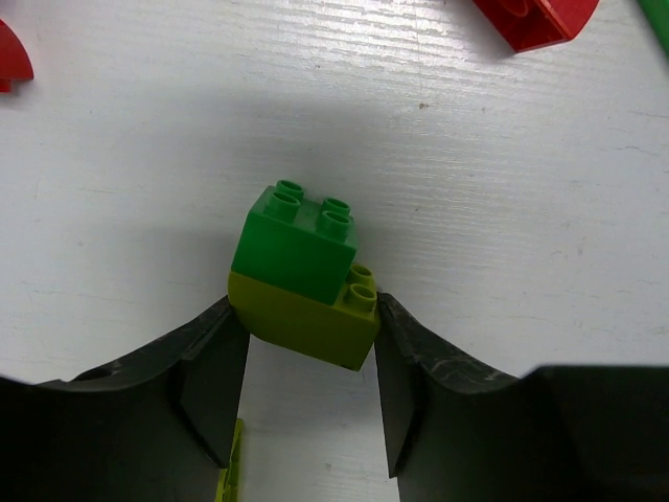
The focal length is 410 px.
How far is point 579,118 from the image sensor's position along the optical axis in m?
0.13

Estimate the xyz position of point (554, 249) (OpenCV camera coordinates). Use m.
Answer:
(0.080, -0.002, 0.143)

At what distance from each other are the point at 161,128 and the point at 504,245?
0.404 ft

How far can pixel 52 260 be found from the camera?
0.506ft

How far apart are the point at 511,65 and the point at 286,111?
2.75 inches

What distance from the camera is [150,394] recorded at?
6.4 cm

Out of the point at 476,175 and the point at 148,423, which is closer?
the point at 148,423

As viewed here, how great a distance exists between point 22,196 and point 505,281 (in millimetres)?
177

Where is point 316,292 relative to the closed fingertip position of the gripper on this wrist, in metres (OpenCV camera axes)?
(0.002, -0.006, -0.033)

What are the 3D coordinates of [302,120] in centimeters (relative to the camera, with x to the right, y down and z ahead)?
(-0.8, -4.3, 13.1)

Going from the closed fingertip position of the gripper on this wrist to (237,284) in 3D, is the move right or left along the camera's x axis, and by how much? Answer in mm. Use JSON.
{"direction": "left", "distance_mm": 20}

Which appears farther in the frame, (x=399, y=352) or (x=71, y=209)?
(x=71, y=209)

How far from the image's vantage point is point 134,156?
13.8cm

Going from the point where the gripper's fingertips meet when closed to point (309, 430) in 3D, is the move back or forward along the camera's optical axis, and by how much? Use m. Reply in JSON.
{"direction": "forward", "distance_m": 0.029}

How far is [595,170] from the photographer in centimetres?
13.3

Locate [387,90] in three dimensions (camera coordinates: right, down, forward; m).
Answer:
(0.019, -0.051, 0.127)

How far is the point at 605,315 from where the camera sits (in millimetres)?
152

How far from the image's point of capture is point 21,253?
0.15 meters

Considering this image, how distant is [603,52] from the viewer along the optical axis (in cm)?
12.0

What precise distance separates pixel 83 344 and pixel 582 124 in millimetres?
201

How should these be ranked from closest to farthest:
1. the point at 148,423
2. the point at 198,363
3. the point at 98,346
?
the point at 148,423 < the point at 198,363 < the point at 98,346

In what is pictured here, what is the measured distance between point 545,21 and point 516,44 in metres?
0.02

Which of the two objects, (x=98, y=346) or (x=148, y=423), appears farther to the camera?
(x=98, y=346)

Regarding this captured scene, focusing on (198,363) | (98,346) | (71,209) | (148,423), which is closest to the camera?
(148,423)

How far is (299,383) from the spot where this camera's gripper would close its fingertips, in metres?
0.04

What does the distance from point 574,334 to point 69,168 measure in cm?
19.4

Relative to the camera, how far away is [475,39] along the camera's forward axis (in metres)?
0.12
